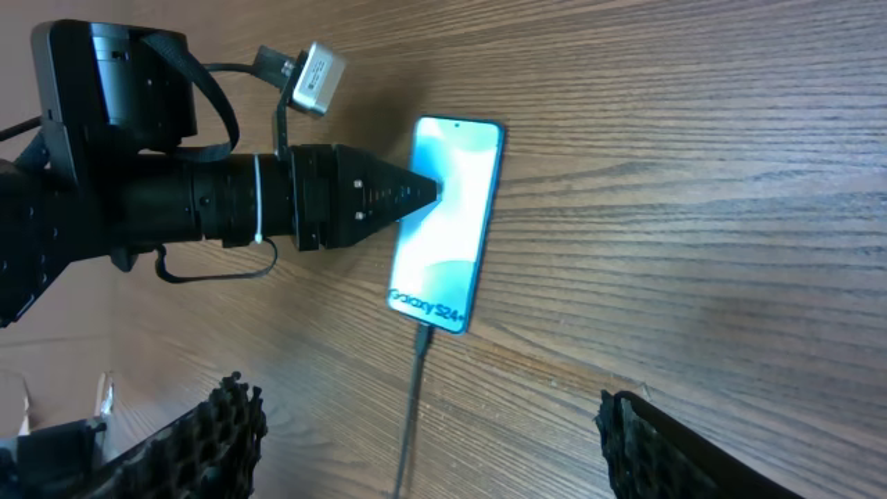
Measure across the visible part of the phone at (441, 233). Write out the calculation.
Actual size ≈ 15.8 cm
Opposite edges: (426, 322), (462, 119)
Size in the image = sqrt((462 - 426)^2 + (322 - 119)^2) = 206 px
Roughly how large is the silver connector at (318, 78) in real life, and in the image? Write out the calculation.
Actual size ≈ 4.0 cm
Opposite edges: (306, 109), (330, 50)
Size in the image = sqrt((330 - 306)^2 + (109 - 50)^2) = 64 px
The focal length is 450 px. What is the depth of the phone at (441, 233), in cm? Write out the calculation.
Depth = focal length * actual size / size in the image = 450 * 15.8 / 206 = 34.5 cm
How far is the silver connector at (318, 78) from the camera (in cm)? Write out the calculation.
Depth = focal length * actual size / size in the image = 450 * 4.0 / 64 = 28.1 cm
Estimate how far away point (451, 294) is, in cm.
34.2
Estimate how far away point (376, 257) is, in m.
0.401
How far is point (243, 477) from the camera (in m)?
0.085
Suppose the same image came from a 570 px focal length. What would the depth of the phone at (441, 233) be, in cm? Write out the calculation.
Depth = focal length * actual size / size in the image = 570 * 15.8 / 206 = 43.7 cm
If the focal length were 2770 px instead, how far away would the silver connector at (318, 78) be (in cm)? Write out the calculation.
Depth = focal length * actual size / size in the image = 2770 * 4.0 / 64 = 173.1 cm
